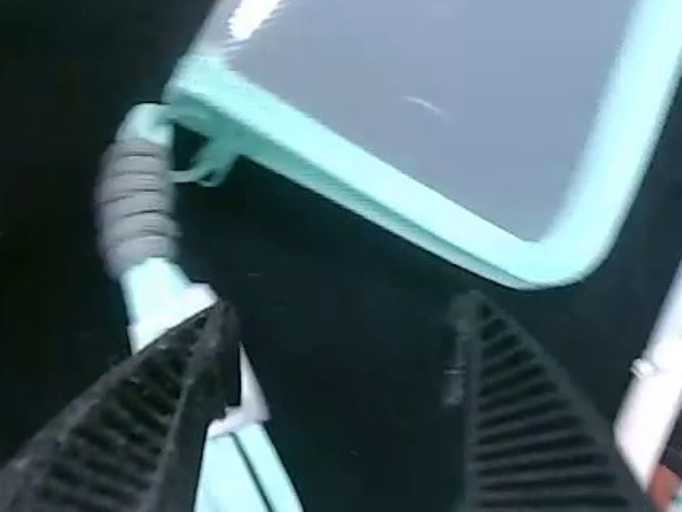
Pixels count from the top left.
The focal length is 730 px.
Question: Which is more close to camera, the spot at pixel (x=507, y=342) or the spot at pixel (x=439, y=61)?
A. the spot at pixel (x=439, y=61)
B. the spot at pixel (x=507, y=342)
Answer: B

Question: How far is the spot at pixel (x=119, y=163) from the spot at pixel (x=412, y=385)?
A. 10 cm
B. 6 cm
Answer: A

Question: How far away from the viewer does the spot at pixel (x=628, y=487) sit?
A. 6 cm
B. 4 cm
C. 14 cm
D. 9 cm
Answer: D

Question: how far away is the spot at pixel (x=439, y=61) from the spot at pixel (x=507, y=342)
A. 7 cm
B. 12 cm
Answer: B

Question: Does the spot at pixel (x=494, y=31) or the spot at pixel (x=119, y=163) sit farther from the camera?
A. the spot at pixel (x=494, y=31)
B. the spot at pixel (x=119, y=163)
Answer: A

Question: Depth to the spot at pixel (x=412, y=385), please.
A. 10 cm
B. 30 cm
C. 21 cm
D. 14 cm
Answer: C

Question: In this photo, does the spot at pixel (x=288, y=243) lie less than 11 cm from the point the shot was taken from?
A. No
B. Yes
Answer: A

